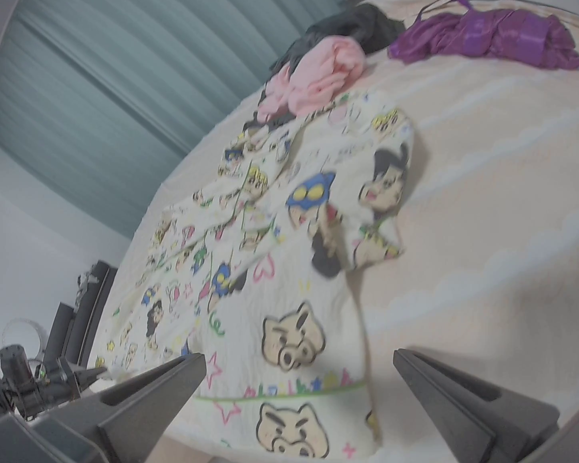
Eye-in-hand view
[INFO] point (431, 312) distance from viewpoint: 9.1 centimeters
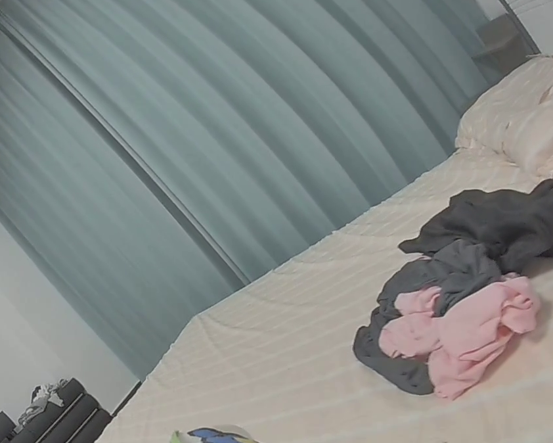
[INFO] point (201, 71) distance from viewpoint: 166.8 centimeters
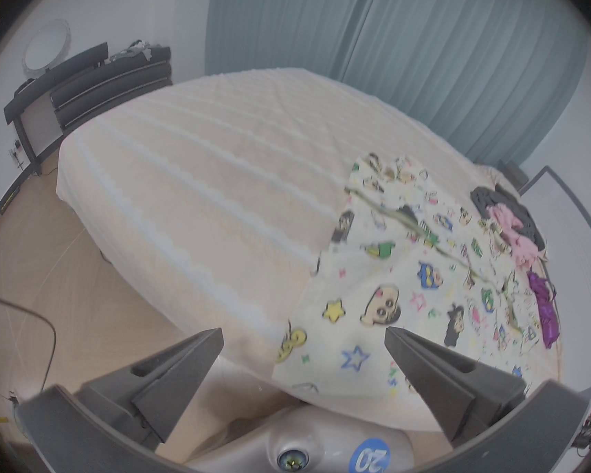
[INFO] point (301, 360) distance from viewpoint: 13.0 centimeters
